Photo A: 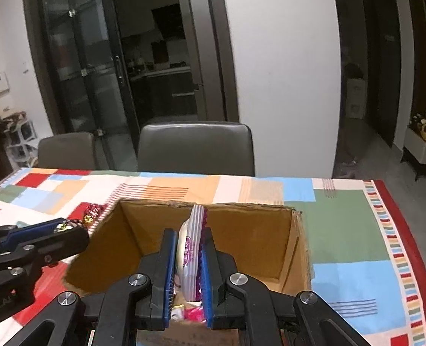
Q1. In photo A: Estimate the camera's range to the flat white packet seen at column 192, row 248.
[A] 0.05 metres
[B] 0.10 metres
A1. B

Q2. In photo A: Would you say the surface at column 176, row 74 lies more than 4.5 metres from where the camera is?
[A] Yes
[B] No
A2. B

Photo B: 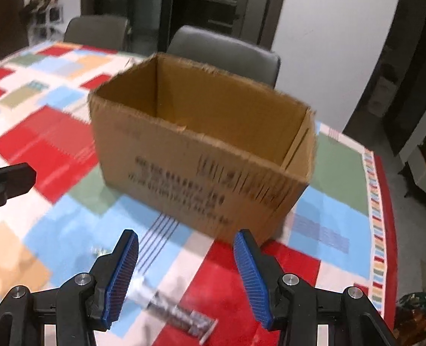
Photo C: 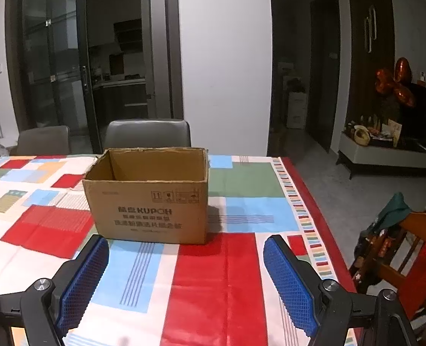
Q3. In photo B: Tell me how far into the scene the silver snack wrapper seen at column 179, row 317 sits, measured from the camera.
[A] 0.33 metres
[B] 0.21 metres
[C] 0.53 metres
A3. B

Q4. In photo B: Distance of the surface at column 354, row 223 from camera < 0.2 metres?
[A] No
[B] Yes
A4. A

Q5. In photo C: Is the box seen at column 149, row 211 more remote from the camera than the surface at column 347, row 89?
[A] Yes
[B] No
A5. B

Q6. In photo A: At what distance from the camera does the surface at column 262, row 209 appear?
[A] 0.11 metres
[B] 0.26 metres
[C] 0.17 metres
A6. B

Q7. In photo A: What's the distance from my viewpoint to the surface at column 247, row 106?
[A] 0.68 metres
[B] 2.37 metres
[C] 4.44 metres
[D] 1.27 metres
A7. D

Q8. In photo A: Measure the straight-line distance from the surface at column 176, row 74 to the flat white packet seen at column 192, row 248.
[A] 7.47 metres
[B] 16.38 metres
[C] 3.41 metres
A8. C

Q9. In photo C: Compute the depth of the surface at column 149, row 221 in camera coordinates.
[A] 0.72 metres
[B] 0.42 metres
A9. B

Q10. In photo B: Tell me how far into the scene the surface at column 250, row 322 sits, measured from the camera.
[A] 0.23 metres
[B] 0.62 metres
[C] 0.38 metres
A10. A

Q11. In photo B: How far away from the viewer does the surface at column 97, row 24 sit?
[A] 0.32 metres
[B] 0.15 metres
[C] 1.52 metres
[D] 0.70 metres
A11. D

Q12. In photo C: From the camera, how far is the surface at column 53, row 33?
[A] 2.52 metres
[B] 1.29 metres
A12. B

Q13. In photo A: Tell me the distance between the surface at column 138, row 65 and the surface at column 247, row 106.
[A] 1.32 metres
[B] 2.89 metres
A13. B

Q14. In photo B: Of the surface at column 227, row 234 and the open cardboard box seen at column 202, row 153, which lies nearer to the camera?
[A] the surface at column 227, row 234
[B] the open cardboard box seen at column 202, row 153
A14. B

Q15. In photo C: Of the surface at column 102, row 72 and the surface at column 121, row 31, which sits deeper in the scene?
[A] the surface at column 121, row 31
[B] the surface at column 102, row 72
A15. B

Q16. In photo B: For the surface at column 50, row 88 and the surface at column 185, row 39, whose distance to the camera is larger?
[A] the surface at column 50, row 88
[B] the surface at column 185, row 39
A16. B

